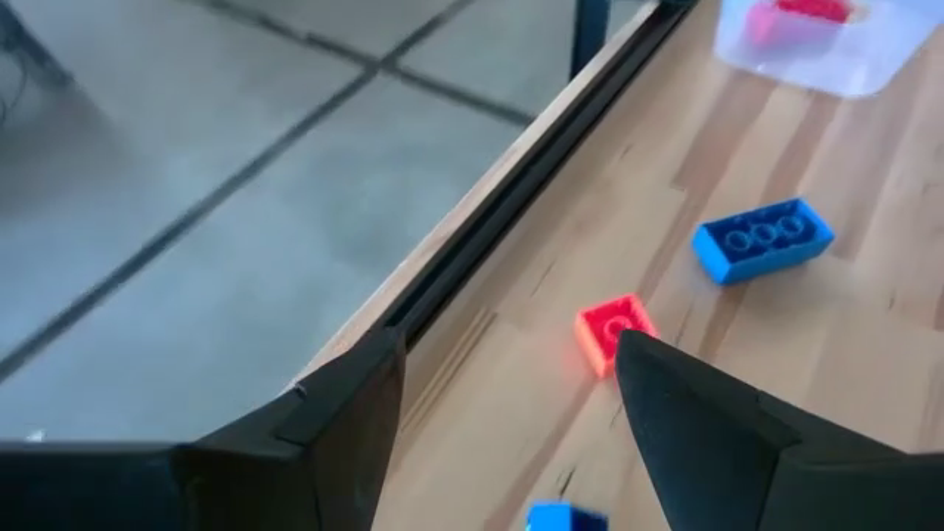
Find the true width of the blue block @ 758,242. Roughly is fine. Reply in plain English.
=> 4 centimeters or so.
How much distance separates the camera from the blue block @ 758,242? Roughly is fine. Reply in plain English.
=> I'd say 26 centimeters.
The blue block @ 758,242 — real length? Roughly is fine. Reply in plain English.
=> Approximately 7 centimeters.
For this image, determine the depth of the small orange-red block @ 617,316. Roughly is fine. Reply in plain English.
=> 25 centimeters, roughly.
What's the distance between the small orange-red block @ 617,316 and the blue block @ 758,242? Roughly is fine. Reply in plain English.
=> The distance is about 9 centimeters.
